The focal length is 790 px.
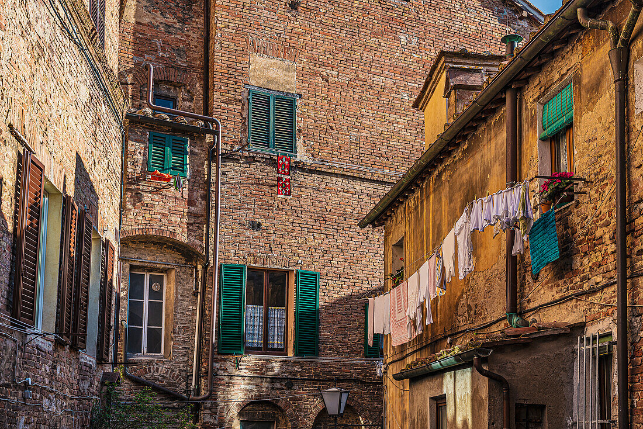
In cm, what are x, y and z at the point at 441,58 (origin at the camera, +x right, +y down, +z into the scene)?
(213, -276, 1405)

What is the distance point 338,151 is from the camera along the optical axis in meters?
17.6

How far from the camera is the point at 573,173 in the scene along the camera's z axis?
842cm

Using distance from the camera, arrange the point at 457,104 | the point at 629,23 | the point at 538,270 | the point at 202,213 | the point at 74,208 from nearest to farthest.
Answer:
the point at 629,23, the point at 538,270, the point at 74,208, the point at 457,104, the point at 202,213

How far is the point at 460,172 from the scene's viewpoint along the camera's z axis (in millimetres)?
11586

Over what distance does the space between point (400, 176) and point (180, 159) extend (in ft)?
16.9

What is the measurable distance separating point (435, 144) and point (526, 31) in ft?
31.9

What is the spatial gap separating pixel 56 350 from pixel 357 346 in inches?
319

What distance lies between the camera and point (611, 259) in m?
7.48

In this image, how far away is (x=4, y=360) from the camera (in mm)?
7883

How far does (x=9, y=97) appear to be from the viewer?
826 cm

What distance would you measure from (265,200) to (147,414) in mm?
5244

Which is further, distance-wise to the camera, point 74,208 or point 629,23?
point 74,208

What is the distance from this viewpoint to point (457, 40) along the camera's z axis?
1944cm

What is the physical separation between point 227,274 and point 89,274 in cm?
449

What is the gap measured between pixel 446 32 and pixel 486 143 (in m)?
9.49

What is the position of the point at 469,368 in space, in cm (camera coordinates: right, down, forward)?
(181, 189, 970)

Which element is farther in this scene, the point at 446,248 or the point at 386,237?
the point at 386,237

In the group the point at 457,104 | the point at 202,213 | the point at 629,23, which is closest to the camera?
the point at 629,23

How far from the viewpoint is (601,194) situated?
775 centimetres

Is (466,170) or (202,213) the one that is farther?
(202,213)

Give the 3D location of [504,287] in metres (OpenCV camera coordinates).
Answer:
(2.24, 0.89, 9.66)

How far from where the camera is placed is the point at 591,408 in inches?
298
